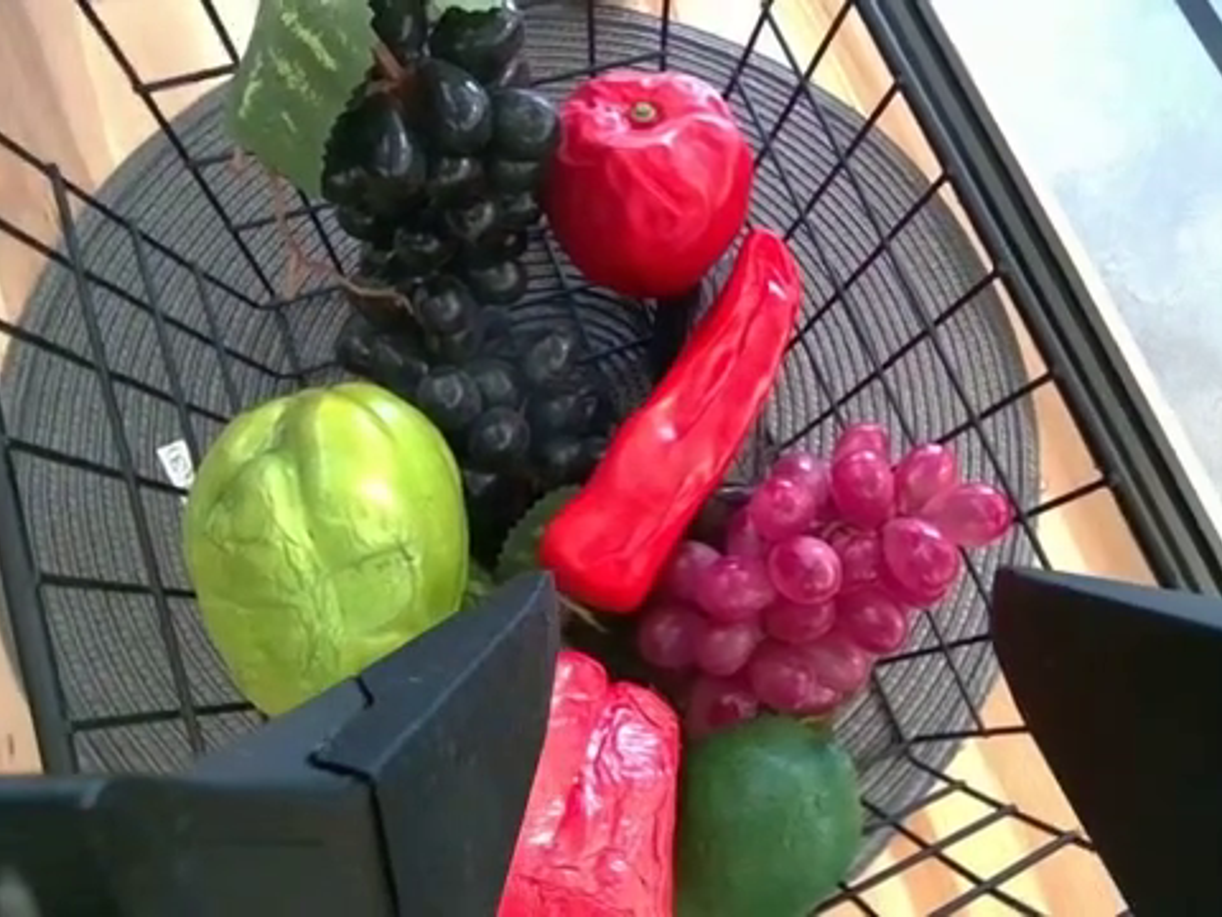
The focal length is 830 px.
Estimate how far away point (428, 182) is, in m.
0.208
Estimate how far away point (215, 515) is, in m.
0.178
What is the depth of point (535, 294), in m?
0.310
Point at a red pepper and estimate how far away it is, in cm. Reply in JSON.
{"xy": [617, 531], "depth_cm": 21.7}
